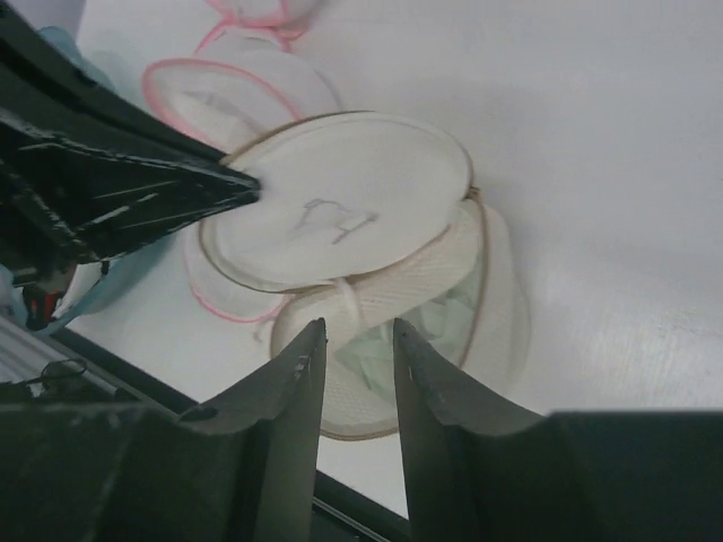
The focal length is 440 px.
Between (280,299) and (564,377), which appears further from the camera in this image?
(280,299)

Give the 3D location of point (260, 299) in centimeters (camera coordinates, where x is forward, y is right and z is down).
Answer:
(46.2, -10.7, 2.4)

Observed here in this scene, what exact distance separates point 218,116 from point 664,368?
454mm

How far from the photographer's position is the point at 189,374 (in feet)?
1.673

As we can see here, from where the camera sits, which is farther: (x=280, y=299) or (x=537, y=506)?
(x=280, y=299)

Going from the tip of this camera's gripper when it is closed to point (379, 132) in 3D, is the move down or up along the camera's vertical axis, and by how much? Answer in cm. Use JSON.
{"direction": "up", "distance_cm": 8.5}

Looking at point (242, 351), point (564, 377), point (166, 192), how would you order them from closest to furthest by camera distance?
point (166, 192) < point (564, 377) < point (242, 351)

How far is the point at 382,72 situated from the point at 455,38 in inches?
2.91

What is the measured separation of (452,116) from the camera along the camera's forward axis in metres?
0.397

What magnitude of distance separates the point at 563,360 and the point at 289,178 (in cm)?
26.2

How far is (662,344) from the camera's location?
0.320m

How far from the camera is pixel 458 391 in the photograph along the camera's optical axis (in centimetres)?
8.6

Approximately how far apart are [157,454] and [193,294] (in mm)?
511

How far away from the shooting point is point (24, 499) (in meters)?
0.030

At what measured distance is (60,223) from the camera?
173mm

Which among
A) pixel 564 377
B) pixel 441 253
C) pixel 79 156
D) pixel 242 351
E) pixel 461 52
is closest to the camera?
pixel 79 156

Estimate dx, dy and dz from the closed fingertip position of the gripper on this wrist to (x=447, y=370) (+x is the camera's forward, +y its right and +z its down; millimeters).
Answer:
(-51, 20, 3)

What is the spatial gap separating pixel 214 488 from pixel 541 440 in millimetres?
34

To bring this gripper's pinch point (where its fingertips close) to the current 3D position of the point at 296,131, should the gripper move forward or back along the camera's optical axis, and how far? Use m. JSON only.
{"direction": "forward", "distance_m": 0.045}

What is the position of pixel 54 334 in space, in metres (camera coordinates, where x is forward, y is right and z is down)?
(0.624, -0.440, 0.083)

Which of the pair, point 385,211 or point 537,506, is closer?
point 537,506

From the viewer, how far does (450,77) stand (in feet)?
1.310

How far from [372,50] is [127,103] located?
1.039ft

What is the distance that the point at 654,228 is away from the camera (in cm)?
32.6

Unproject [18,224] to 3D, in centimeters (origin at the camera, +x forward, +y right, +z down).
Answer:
(17.2, -13.5, -2.1)

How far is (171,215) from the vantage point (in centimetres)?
20.0

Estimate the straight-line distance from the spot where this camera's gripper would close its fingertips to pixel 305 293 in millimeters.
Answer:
163
